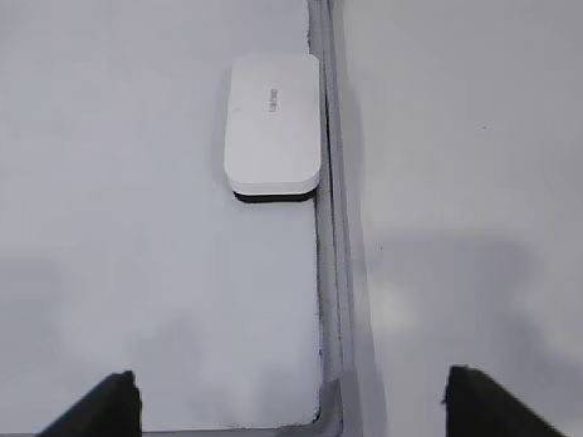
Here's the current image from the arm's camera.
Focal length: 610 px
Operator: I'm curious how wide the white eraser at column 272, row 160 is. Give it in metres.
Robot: ~0.060 m.
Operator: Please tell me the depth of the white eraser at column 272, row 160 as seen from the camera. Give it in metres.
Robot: ~0.378 m.
